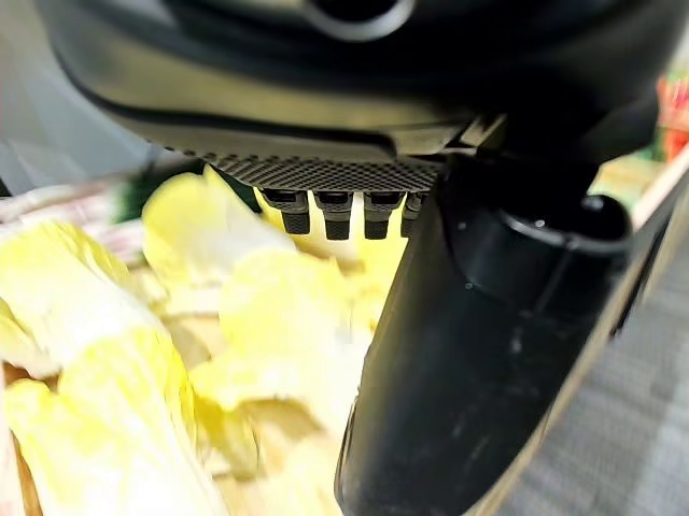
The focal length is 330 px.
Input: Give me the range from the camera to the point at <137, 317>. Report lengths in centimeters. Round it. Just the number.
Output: 26
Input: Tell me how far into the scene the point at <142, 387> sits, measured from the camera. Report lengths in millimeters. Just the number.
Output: 198
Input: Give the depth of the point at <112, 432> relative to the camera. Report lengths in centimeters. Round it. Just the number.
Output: 18
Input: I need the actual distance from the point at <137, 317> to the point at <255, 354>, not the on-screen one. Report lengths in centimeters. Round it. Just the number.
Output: 11
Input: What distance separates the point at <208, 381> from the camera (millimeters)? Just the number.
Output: 223
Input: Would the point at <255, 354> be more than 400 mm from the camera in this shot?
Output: No
